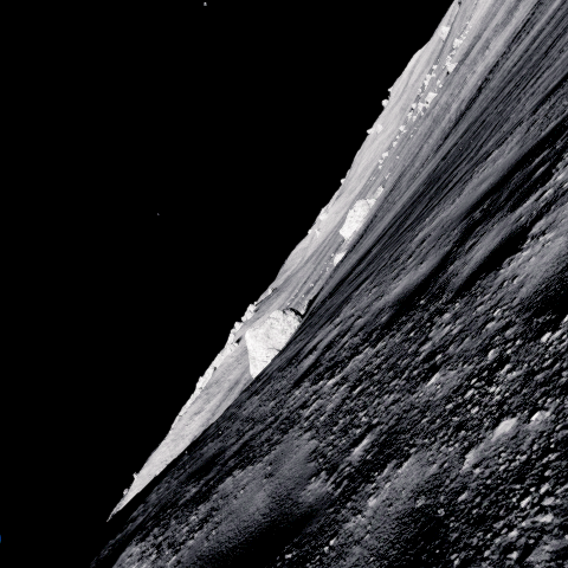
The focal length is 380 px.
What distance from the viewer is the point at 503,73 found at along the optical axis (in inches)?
745

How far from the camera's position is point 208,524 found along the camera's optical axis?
10.7 feet

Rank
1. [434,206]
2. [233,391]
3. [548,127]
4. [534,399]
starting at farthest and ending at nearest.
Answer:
[233,391]
[434,206]
[548,127]
[534,399]

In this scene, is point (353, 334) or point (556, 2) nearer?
point (353, 334)

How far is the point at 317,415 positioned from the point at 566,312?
237cm

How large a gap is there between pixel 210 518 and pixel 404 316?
2552 millimetres

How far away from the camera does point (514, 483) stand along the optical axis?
99 centimetres

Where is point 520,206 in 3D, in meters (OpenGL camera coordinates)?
(1.80, 0.58, -2.77)

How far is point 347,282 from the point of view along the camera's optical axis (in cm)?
1235

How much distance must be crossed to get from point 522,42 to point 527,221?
26.2 meters

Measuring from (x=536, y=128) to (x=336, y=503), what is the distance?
186 inches

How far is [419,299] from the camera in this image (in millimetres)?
3304

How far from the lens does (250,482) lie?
329cm

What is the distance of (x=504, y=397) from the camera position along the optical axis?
1.32 m

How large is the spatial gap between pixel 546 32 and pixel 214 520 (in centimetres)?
1843

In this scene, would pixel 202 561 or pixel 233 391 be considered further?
pixel 233 391

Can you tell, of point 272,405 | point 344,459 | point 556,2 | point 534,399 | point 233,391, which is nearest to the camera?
point 534,399

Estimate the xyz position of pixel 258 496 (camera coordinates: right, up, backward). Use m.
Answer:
(-0.19, -1.66, -2.86)

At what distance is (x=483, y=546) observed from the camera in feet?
2.99

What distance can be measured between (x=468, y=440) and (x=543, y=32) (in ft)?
63.8

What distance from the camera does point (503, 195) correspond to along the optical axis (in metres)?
3.43

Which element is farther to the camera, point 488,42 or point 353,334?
point 488,42

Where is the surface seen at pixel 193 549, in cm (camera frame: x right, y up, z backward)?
(-74, -222, -307)
